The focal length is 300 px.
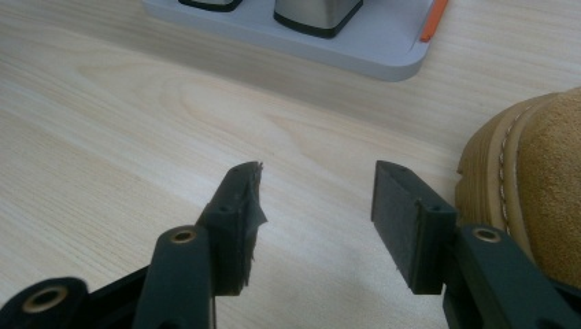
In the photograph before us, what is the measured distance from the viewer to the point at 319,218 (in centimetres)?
14.8

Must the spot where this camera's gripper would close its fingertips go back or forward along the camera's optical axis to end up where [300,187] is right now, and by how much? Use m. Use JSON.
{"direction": "forward", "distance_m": 0.045}

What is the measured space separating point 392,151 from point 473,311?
111 mm

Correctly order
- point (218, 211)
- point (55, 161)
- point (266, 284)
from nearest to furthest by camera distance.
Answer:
1. point (218, 211)
2. point (266, 284)
3. point (55, 161)

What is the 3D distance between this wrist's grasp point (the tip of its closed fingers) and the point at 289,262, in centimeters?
4.7

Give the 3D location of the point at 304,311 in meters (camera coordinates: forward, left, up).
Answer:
(0.127, -0.006, -0.063)

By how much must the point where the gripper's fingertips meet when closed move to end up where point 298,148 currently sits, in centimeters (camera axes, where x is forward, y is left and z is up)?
(5.8, 0.4, 1.6)

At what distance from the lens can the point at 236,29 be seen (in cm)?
21.9

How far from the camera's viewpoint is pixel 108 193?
0.164m

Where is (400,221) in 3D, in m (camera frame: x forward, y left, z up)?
(0.082, -0.031, -0.016)

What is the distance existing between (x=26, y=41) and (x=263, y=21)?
201mm

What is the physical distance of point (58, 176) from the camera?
0.173 meters

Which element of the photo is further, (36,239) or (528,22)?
(528,22)

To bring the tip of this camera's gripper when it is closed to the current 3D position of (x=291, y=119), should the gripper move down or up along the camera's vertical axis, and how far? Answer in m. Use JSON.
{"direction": "up", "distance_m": 0.034}

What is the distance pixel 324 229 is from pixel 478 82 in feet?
0.450

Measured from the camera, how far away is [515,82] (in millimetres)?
183

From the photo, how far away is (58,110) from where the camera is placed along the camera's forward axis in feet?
0.660

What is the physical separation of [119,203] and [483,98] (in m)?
0.218

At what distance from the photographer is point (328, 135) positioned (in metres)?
0.173

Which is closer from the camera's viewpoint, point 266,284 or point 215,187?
point 266,284

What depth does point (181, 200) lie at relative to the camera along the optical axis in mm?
159

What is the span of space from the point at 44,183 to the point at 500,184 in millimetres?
229

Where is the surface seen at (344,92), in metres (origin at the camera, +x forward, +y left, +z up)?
(0.190, -0.035, 0.046)

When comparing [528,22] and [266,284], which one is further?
[528,22]

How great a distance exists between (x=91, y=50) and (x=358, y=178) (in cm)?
22.9

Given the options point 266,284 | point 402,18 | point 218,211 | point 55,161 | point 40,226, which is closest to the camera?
point 218,211

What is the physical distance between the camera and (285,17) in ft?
0.676
